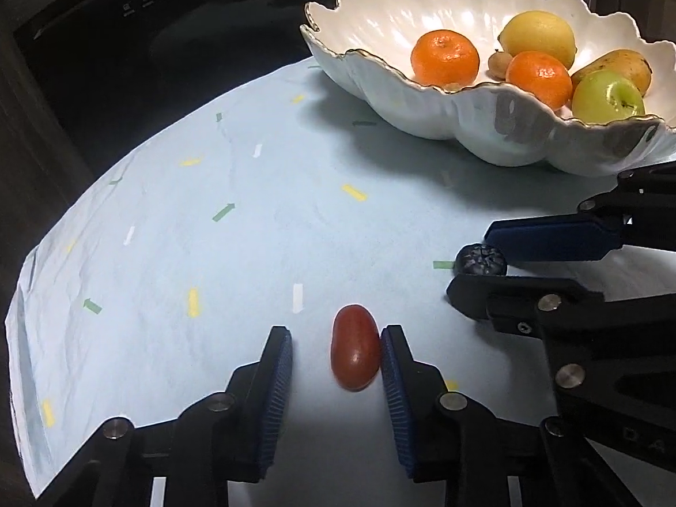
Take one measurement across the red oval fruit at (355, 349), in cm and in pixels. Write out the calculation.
Physical span ~ 3.1 cm
Endpoints: (355, 304), (355, 390)
Span in the image = 390 - 304 = 86 px
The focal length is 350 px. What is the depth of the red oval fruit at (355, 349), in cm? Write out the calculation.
Depth = focal length * physical span / span in the image = 350 * 3.1 / 86 = 12.6 cm
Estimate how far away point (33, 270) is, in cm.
17.8
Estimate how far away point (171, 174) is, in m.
0.216
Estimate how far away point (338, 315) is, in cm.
12.7
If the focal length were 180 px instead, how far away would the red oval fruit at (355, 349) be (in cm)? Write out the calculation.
Depth = focal length * physical span / span in the image = 180 * 3.1 / 86 = 6.5 cm
